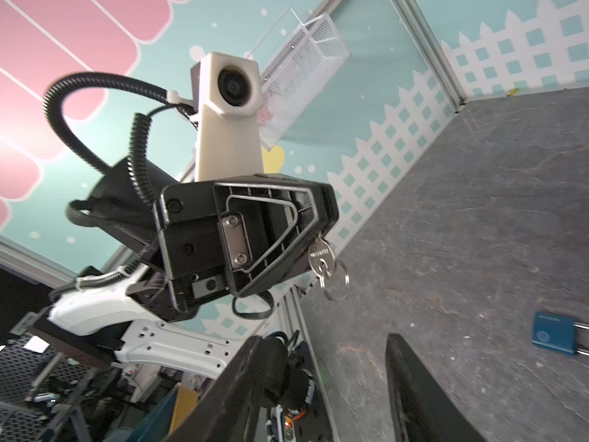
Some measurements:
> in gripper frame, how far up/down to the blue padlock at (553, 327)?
146 millimetres down.
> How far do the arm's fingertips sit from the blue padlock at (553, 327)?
324 millimetres.
